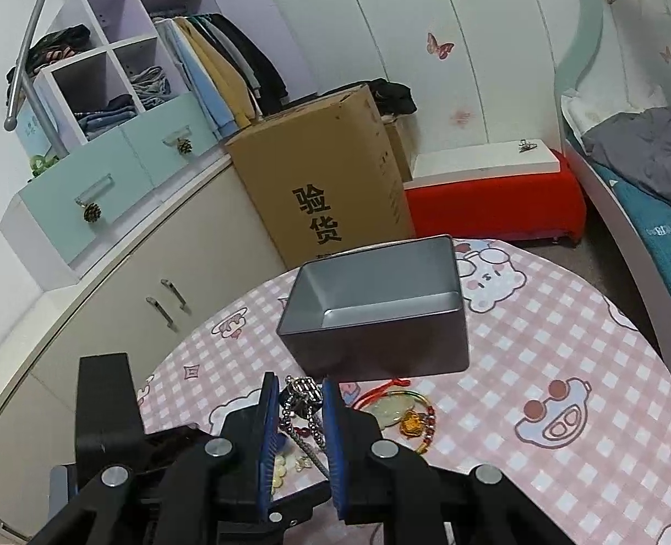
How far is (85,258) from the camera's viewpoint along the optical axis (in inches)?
27.15

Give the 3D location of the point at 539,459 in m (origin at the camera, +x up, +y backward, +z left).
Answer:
(-0.116, -0.168, -0.138)

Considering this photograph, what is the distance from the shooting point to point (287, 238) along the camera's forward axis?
1.184 metres

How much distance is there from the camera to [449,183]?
1268 mm

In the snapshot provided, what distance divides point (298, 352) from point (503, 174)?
122.5 centimetres

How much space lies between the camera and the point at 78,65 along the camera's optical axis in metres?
0.651

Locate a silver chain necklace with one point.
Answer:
(301, 401)

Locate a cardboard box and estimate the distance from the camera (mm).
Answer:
[327, 177], 988 mm

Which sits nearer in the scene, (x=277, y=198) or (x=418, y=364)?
(x=418, y=364)

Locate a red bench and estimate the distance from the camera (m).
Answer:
(491, 199), 1.207 m

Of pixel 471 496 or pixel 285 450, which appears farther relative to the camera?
pixel 285 450

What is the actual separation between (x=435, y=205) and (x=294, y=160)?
0.614 m

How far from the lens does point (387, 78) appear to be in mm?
1338

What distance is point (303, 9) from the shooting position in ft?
3.874

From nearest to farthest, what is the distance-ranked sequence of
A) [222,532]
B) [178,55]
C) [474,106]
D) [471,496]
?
[471,496], [222,532], [178,55], [474,106]

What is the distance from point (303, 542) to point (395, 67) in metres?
1.590

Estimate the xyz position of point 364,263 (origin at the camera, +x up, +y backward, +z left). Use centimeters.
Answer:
(0.8, -31.2, -2.6)

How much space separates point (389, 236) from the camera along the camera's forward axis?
108.4 centimetres

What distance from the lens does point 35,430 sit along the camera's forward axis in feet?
1.408

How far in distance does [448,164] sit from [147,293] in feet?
3.960
